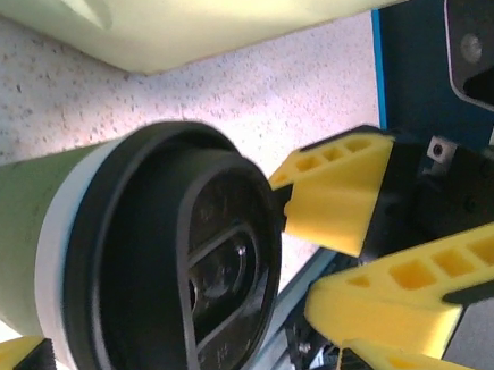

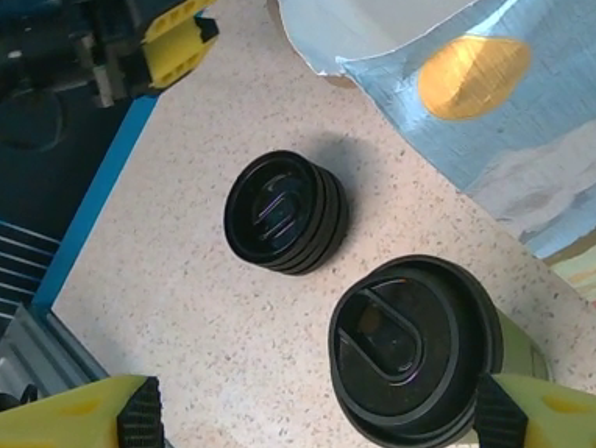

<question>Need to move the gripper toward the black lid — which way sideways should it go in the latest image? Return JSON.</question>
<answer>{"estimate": "right"}</answer>
